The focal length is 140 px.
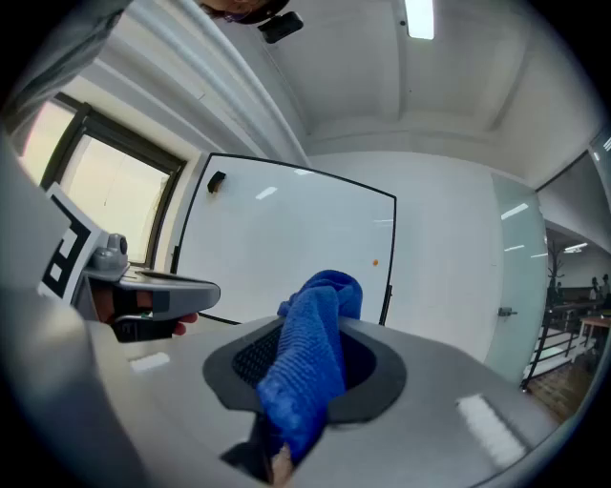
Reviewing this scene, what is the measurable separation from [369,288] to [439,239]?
2.935ft

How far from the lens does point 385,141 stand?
1488 mm

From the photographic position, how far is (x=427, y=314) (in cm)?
95.3

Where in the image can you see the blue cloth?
(320, 315)

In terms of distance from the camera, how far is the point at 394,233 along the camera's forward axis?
2.784ft

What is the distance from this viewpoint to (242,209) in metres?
0.713

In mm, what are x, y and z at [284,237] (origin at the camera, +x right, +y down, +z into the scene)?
(-117, -23, 745)

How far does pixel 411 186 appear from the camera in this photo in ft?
3.922

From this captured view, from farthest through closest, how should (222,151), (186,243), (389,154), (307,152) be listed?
(307,152) → (389,154) → (222,151) → (186,243)

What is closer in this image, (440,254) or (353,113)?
(440,254)

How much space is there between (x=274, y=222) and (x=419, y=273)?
1239 millimetres

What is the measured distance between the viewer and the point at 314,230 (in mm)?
773

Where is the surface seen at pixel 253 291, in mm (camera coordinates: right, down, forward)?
(-277, 253, 697)

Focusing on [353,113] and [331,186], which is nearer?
[331,186]

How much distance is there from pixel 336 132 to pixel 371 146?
578mm

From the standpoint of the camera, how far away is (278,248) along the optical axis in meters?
0.736

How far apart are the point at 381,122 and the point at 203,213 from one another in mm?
2362

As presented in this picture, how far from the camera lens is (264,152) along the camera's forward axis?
1050mm
